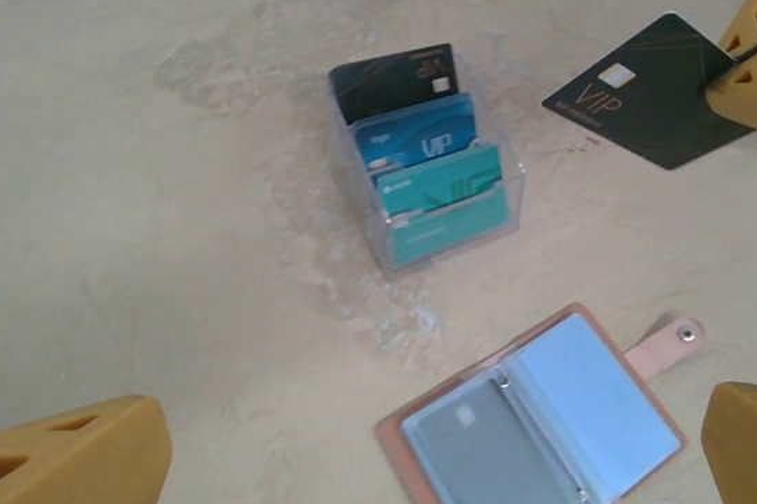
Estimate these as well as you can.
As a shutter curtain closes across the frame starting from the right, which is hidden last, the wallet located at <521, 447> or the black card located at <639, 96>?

the wallet

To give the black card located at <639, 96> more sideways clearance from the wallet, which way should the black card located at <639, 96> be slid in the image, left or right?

right

